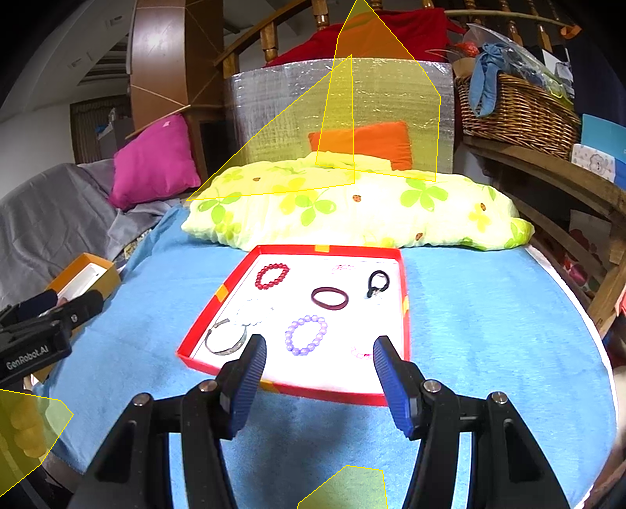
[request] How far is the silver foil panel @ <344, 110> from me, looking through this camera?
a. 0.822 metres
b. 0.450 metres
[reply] a
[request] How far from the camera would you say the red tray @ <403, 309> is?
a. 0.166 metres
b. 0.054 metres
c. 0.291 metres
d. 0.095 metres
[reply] c
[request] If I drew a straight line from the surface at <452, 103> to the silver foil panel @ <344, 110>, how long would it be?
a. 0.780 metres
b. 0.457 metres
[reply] b
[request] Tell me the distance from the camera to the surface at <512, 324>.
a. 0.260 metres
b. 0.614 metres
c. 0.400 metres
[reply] a
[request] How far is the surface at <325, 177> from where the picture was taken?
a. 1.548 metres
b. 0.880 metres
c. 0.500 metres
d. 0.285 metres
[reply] c
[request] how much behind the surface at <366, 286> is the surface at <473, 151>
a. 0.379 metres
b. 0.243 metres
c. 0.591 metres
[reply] a
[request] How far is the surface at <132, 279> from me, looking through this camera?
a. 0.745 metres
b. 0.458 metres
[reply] b
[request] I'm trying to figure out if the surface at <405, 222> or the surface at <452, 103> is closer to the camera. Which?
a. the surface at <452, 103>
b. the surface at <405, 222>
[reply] b
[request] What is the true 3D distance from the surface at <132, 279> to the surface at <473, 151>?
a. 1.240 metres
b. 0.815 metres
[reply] a
